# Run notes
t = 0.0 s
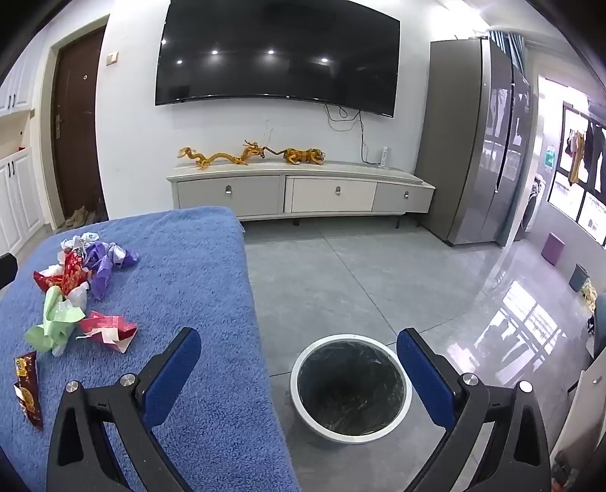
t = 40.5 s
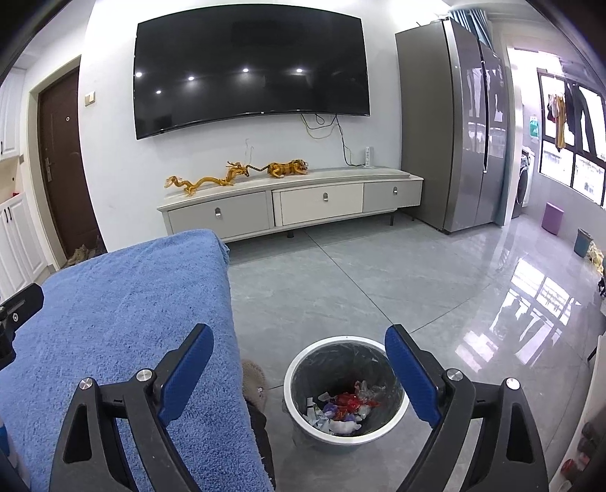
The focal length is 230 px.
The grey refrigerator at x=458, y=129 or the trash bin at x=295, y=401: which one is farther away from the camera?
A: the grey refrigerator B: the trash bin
A

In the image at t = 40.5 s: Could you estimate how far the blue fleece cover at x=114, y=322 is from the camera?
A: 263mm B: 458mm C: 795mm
A

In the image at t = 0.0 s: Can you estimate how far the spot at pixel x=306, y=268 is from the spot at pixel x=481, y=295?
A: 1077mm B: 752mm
A

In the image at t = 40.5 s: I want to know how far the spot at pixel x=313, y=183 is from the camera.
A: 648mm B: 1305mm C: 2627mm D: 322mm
B

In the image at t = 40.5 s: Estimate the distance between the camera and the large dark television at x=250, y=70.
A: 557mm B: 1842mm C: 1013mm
C

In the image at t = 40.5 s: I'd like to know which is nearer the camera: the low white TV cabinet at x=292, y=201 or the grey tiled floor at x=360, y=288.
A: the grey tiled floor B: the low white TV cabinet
A

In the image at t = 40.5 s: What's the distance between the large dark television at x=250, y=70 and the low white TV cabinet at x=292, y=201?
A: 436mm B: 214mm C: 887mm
C

